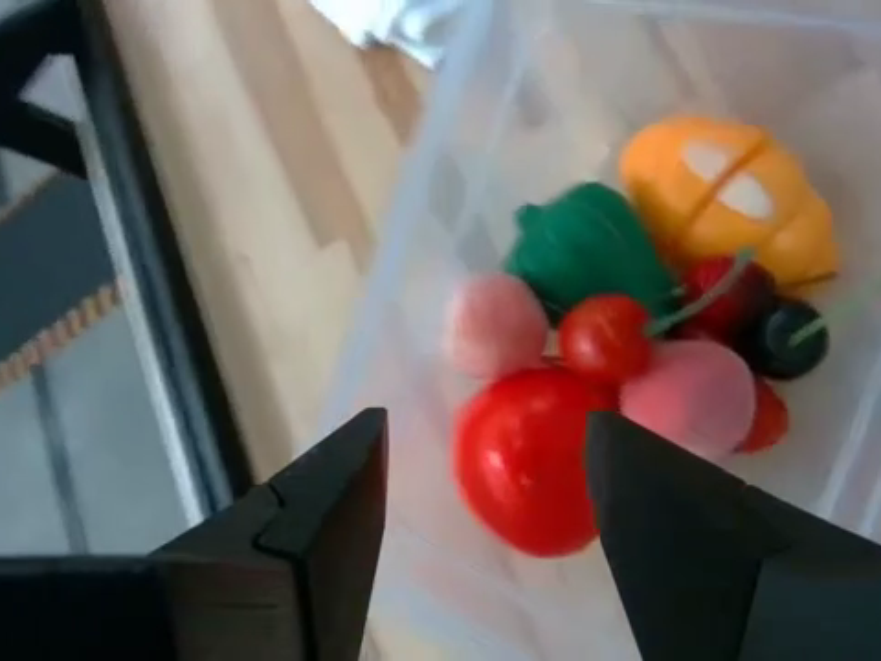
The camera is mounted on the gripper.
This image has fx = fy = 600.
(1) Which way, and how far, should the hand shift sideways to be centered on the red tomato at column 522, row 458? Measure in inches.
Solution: I'd say 0.5 in right.
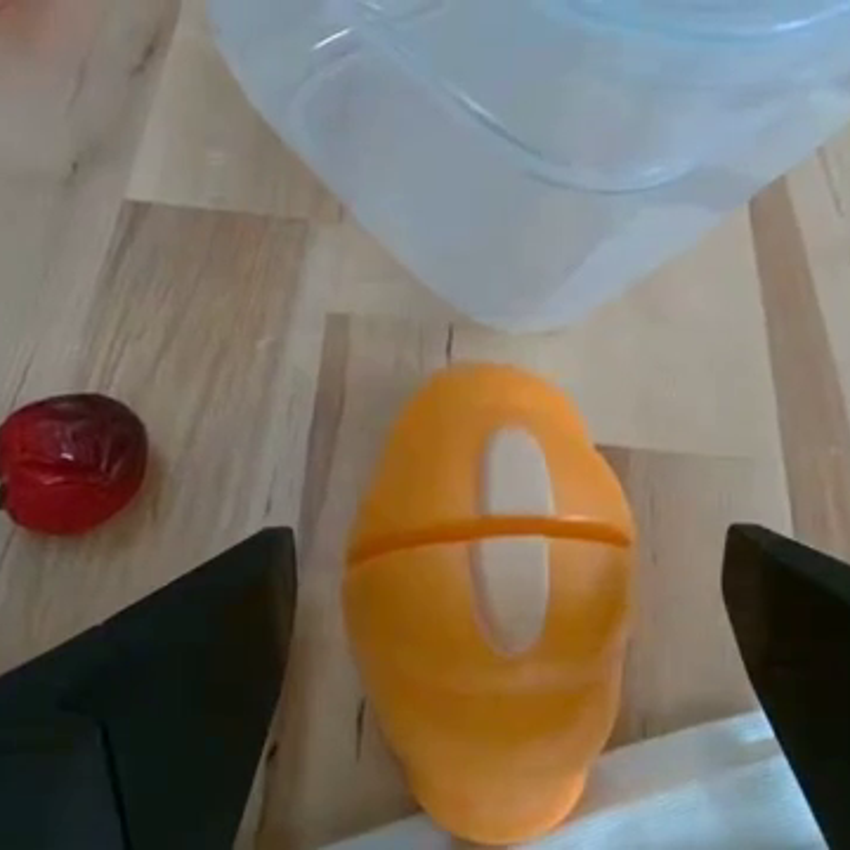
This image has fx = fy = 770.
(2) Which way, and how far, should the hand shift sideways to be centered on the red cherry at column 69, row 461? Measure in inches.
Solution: I'd say 2.7 in left.
